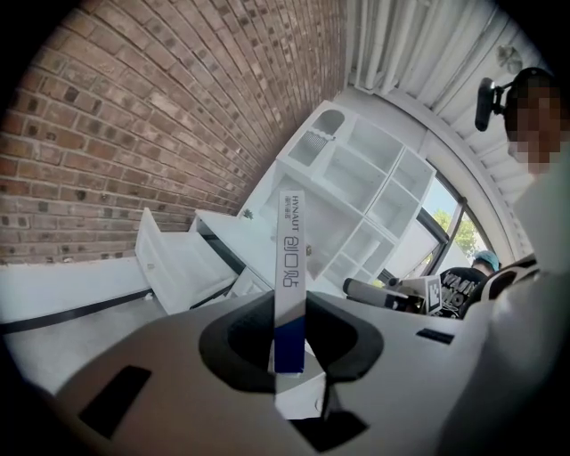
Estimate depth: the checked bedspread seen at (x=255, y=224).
Not found
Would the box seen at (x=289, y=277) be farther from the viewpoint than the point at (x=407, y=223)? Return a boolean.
False
